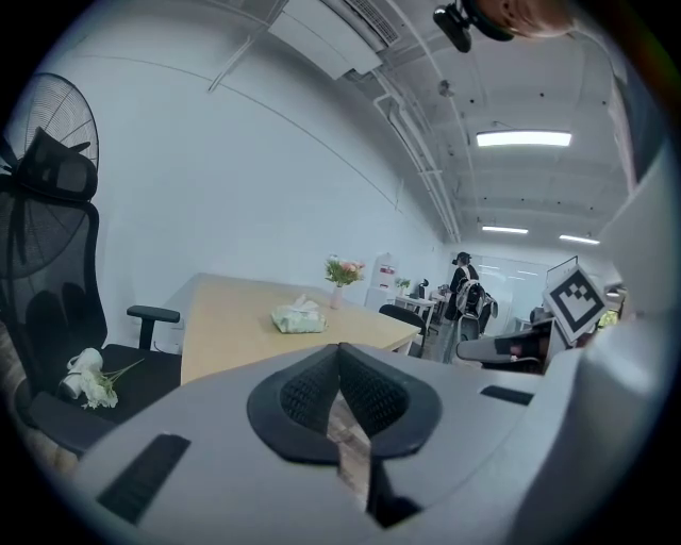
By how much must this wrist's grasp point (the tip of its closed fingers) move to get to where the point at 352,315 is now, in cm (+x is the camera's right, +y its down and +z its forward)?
(6.1, 19.5, 72.6)

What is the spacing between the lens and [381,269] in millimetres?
2105

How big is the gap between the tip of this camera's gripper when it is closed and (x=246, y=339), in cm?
36.2

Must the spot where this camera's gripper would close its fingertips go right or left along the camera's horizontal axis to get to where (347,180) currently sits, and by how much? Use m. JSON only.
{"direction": "right", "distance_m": 0.074}

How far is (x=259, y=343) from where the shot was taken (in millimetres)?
351

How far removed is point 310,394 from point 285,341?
0.38 meters

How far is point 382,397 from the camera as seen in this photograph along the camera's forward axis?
0.217ft

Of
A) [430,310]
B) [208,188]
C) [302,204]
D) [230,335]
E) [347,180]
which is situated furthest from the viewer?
[430,310]

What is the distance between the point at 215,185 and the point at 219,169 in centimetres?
11.7

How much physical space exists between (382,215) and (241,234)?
179.6cm

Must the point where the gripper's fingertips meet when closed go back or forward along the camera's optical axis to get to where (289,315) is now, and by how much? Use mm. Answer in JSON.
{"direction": "forward", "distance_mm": 350}

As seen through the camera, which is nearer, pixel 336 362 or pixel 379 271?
pixel 336 362

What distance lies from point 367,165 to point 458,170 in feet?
9.31

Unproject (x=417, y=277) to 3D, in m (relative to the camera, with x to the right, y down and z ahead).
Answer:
(1.767, 0.183, 3.437)

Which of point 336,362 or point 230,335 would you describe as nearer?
point 336,362

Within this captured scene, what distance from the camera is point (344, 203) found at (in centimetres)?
162.8

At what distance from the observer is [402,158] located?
239.1 centimetres

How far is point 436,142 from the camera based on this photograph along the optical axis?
83.72 inches

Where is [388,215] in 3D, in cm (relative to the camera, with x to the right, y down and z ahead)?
(72.8, -80.0, 226.4)

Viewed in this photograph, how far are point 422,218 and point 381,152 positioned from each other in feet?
6.14

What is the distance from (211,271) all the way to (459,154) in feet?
14.34

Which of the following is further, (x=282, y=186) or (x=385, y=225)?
(x=385, y=225)

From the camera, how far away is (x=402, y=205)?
253.6 centimetres

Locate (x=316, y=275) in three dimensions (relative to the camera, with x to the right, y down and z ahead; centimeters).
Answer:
(-22.2, 5.6, 151.4)

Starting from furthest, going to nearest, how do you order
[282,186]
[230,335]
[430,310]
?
1. [430,310]
2. [282,186]
3. [230,335]

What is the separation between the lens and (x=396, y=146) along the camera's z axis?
2.22 m

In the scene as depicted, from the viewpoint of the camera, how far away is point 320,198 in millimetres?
1420
